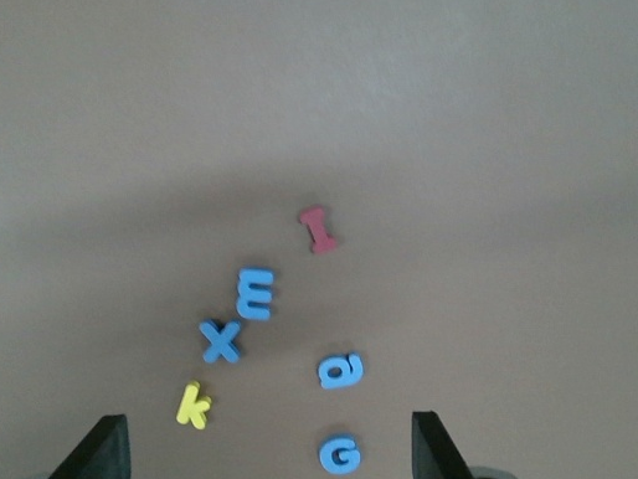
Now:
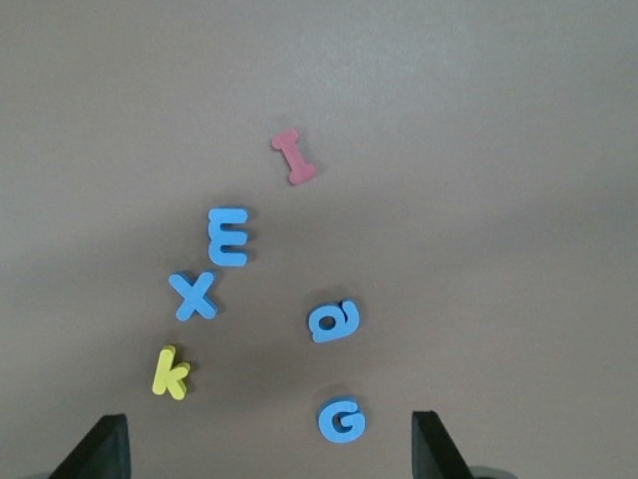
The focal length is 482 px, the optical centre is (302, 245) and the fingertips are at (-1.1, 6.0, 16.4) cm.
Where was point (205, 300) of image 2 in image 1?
[230, 346]
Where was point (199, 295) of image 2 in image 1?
[225, 342]
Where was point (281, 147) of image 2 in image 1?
[307, 222]
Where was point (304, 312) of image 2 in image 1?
[315, 362]
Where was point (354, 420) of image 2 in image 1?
[351, 455]
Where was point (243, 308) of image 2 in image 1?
[263, 356]
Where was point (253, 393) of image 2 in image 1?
[265, 428]
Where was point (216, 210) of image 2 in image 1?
[246, 270]
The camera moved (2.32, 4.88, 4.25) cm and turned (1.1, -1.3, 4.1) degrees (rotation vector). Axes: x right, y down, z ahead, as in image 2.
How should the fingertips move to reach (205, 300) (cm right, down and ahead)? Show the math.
Same point in image 1: (230, 346)
Lens distortion: small
With the camera's turn undone = (230, 346) rotated by (-1.1, 1.3, -4.1) degrees = (249, 360)
Parallax in y = 360 - 300 = 60 px
Pixels from centre = 360 - 245 = 115 px
Depth = (focal length * move down - pixels from centre * move ahead) / parallax = (482 * 4.88 - 115 * 4.25) / 60 = (2352.16 - 488.75) / 60 = 1863.41 / 60 = 31.1 cm
Right of the camera = (x - centre x) * depth / focal length = (205 - 302) * 31.1 / 482 = -6.3 cm
Down from the camera = (y - centre y) * depth / focal length = (300 - 245) * 31.1 / 482 = 3.5 cm
From the fingertips = (right, down, depth) - fingertips = (-6.3, 3.5, 31.1) - (-1.1, 6.0, 16.4) = (-5.2, -2.5, 14.7) cm
Between the fingers? no
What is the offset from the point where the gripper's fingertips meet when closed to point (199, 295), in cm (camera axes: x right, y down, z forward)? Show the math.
Same point in image 1: (225, 342)
Lens distortion: small
With the camera's turn undone = (225, 342) rotated by (-1.1, 1.3, -4.1) degrees = (243, 356)
Parallax in y = 356 - 295 = 61 px
Pixels from centre = 356 - 245 = 111 px
Depth = (focal length * move down - pixels from centre * move ahead) / parallax = (482 * 4.88 - 111 * 4.25) / 61 = (2352.16 - 471.75) / 61 = 1880.41 / 61 = 30.8 cm
Right of the camera = (x - centre x) * depth / focal length = (199 - 302) * 30.8 / 482 = -6.6 cm
Down from the camera = (y - centre y) * depth / focal length = (295 - 245) * 30.8 / 482 = 3.2 cm
From the fingertips = (right, down, depth) - fingertips = (-6.6, 3.2, 30.8) - (-1.1, 6.0, 16.4) = (-5.5, -2.8, 14.4) cm
Between the fingers? no
